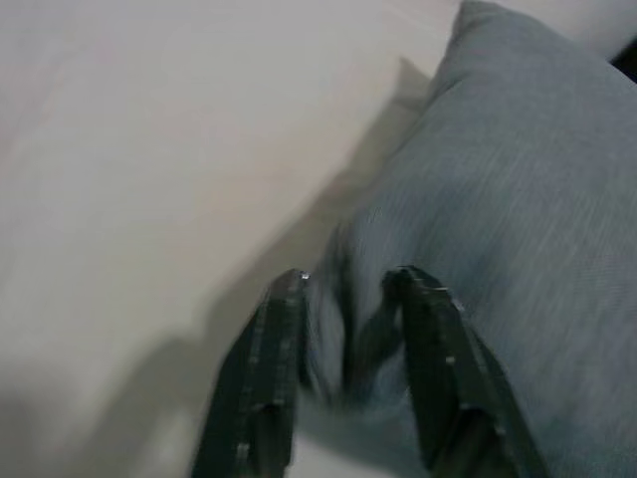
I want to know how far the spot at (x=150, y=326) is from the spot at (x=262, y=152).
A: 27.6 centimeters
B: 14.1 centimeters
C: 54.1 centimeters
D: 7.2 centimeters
B: 14.1 centimeters
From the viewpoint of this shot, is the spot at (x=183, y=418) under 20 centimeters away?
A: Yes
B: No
A: Yes
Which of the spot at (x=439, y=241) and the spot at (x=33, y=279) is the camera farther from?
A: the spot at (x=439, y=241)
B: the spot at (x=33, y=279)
B: the spot at (x=33, y=279)
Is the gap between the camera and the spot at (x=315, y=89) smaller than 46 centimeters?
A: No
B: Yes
B: Yes
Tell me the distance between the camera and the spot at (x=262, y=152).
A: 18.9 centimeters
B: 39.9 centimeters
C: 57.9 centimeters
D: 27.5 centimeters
D: 27.5 centimeters
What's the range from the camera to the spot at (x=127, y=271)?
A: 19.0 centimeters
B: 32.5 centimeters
A: 19.0 centimeters
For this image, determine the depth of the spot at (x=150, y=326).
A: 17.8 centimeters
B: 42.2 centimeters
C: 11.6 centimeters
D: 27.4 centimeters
A: 17.8 centimeters
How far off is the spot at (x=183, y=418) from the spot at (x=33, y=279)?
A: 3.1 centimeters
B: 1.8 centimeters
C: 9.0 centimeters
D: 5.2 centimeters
C: 9.0 centimeters
